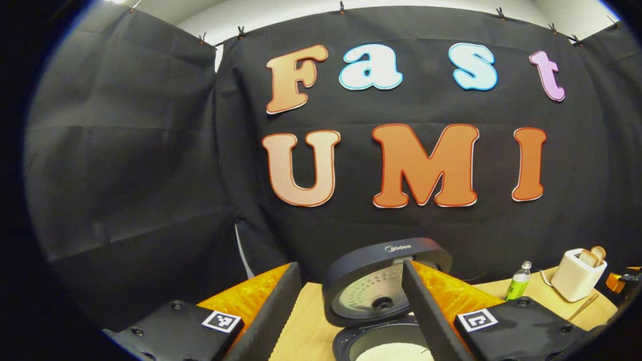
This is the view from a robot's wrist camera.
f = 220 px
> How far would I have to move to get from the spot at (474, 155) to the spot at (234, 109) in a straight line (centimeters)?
105.3 centimeters
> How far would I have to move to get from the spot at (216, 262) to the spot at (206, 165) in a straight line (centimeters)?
49.2 centimeters
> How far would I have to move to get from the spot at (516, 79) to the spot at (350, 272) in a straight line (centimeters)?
92.8 centimeters
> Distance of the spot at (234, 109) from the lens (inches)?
37.9 inches
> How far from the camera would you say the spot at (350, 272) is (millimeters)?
272 millimeters
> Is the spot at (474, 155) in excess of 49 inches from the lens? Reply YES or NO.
NO
